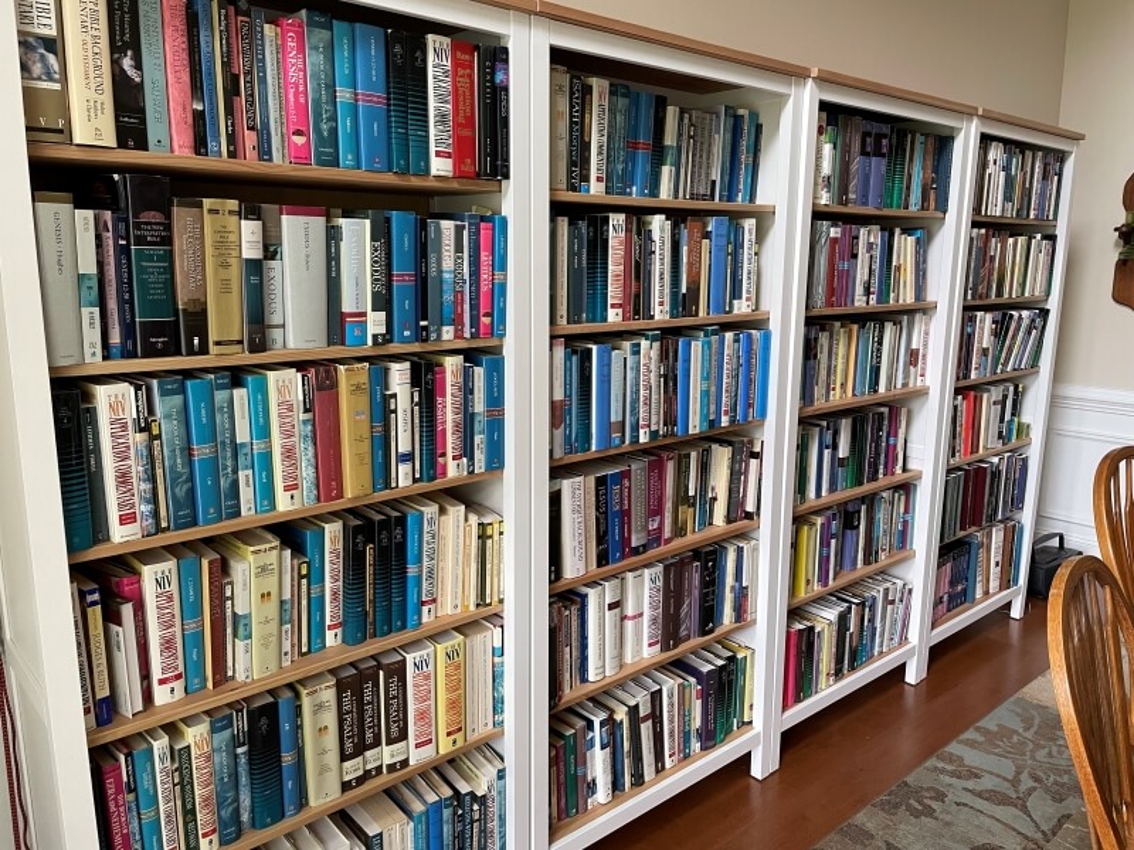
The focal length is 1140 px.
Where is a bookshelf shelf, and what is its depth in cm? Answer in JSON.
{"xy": [248, 172], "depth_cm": 180.8}
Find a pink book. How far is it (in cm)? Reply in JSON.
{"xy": [295, 89], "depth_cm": 183.1}
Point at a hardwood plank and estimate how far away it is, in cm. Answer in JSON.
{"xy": [271, 519], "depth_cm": 190.7}
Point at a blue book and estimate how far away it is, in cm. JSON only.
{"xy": [346, 92], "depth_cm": 187.5}
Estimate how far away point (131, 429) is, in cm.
174.7
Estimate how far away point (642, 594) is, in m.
2.56
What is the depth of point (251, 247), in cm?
183.1
